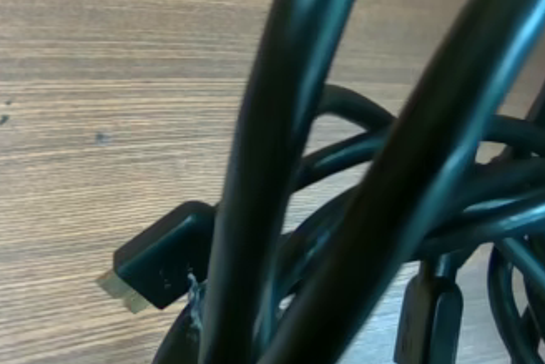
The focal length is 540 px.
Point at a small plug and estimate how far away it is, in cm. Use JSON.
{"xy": [431, 311], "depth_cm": 11.0}
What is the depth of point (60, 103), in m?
0.313
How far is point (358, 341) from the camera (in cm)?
36.0
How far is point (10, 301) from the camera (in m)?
0.280
